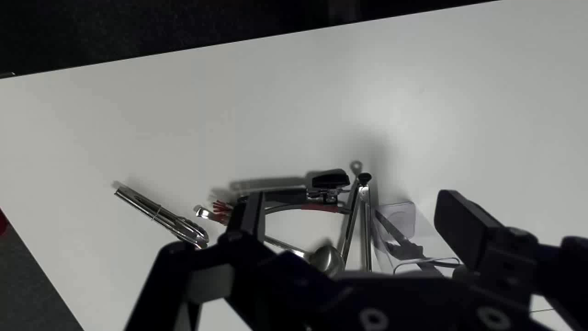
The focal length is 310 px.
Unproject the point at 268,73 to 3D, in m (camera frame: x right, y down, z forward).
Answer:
(-0.035, -0.149, 0.512)

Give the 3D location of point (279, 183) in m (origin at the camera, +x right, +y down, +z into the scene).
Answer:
(-0.020, 0.036, 0.605)

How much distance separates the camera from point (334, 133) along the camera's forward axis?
0.563m

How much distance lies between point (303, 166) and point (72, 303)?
2.079 ft

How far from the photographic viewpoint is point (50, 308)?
181.4 cm

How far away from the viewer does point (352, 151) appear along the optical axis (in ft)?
1.907

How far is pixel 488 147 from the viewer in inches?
23.36

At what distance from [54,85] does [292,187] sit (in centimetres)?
43.5

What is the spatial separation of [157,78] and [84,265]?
0.458m

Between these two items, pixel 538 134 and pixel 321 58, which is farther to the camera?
pixel 538 134

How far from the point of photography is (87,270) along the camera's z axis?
688 mm

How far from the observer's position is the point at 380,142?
0.576 m

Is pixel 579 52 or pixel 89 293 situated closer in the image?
pixel 579 52

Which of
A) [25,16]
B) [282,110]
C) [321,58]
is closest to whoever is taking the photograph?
[321,58]

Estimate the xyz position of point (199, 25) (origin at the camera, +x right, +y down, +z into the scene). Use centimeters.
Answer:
(-34.7, -53.8, 121.7)

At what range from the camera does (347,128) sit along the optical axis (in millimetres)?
561

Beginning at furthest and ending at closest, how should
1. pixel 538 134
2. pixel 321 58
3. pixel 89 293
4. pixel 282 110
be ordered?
pixel 89 293, pixel 538 134, pixel 282 110, pixel 321 58

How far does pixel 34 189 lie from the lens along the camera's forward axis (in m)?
0.595

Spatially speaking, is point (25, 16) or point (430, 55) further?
point (25, 16)

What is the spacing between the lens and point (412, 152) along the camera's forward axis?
0.590 metres

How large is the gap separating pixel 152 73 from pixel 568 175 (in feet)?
2.649

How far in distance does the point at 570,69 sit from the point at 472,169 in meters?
0.225

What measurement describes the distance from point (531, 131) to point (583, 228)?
30.2 centimetres
